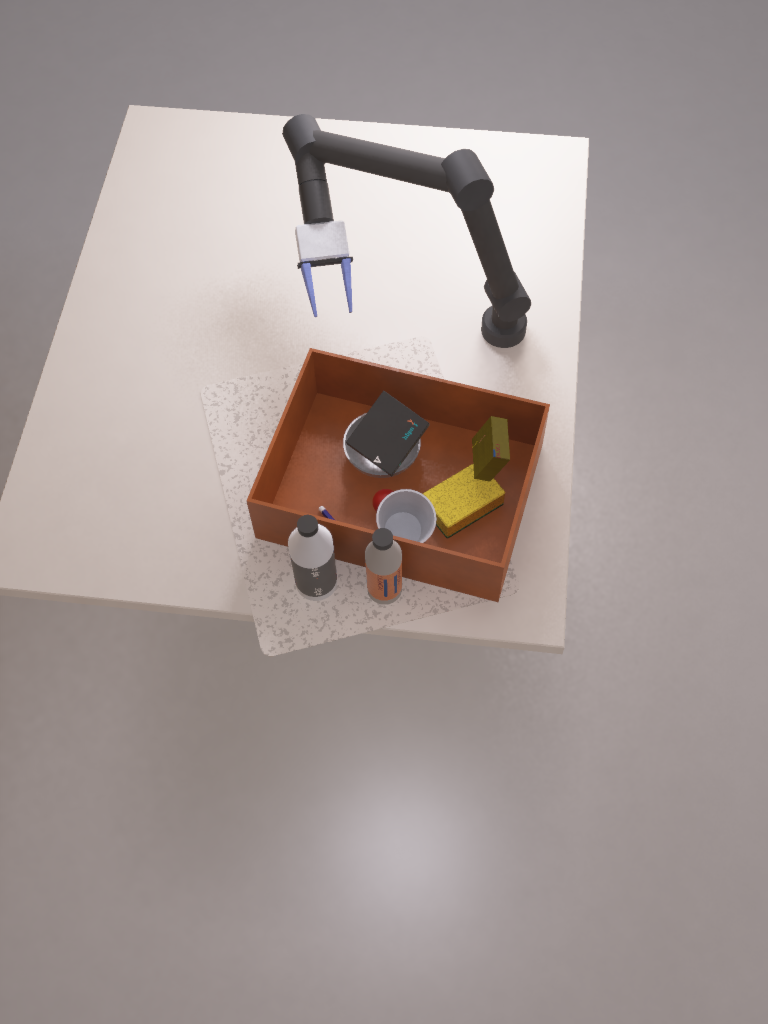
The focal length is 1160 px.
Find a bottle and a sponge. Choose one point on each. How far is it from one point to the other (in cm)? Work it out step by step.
Bottle: at (312, 559), depth: about 167.9 cm
Sponge: at (463, 501), depth: about 183.0 cm
Offset in the image plane: about 24.5 cm
Depth offset = 183.0 - 167.9 = 15.1 cm
Total distance = sqrt(offset in the image plane^2 + depth offset^2) = sqrt(24.5^2 + 15.1^2) = 28.8 cm
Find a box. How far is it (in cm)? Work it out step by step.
Pixel: (490, 449)
Edge pixels: (489, 418), (492, 478)
Apparent span = sqrt((492 - 489)^2 + (478 - 418)^2) = 60 px
Real span: about 9.4 cm
Depth = focal length * real span / apparent span = 1160 * 9.4 / 60 = 181.7 cm
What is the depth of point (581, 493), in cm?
279.9
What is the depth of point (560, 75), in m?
3.517
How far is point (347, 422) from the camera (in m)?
1.955
